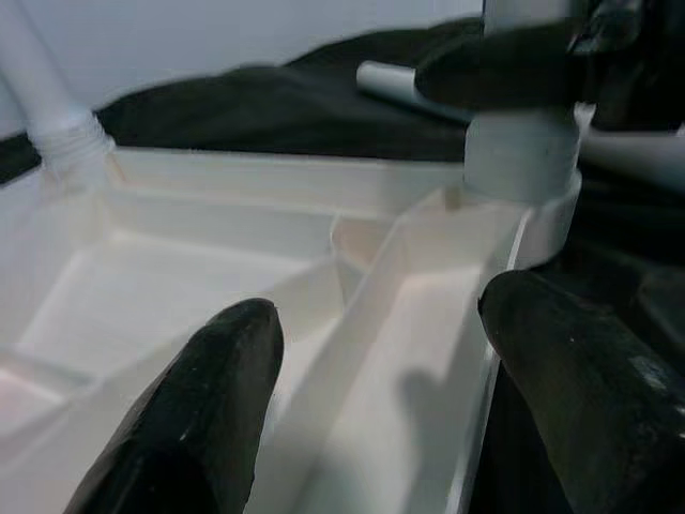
<question>Which is further into the scene, the spot at <587, 308> or the spot at <456, 184>?</question>
<answer>spot at <456, 184></answer>
<question>Which is further into the scene, the spot at <113, 230> or the spot at <542, 76>?</question>
<answer>spot at <113, 230></answer>
<question>Which is further into the scene, the spot at <501, 198> or the spot at <574, 422>?</question>
<answer>spot at <501, 198></answer>
<question>Distance of the spot at <548, 295> from the lens? Answer in cm. Digits only.</question>
<answer>8</answer>
